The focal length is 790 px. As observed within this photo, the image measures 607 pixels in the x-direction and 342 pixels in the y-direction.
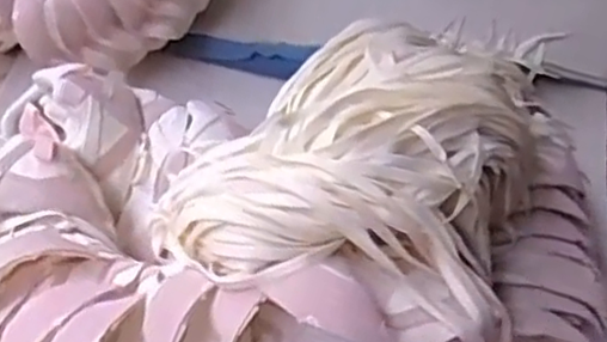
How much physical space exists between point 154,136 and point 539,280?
0.40 meters

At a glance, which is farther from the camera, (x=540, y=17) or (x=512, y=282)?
(x=540, y=17)

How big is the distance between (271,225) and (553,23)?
639 mm

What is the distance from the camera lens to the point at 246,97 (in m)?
1.07

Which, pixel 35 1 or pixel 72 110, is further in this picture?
pixel 35 1

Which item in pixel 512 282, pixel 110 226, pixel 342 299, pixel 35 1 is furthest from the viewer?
pixel 35 1

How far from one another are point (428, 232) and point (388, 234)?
0.093 ft

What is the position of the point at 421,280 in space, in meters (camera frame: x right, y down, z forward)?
(0.078, 0.073, 0.523)

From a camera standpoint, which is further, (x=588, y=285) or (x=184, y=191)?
(x=588, y=285)

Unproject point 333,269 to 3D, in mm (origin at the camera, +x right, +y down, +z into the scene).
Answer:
(19, 62, 500)

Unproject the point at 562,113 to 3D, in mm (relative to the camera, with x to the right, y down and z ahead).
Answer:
(310, -70, 939)

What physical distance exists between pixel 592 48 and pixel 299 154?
22.38 inches

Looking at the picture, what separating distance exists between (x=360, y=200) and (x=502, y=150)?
6.33 inches

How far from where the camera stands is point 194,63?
1.05 m

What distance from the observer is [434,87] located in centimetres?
60.2

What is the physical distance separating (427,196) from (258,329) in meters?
0.15

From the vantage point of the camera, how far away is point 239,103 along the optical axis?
1.07m

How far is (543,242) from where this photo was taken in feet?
2.33

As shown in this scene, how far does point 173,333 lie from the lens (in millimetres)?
512

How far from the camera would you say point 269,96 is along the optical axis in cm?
106.5

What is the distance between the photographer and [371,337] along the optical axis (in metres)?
0.48

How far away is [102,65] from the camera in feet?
3.29

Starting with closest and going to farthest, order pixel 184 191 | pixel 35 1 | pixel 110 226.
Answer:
pixel 184 191 → pixel 110 226 → pixel 35 1
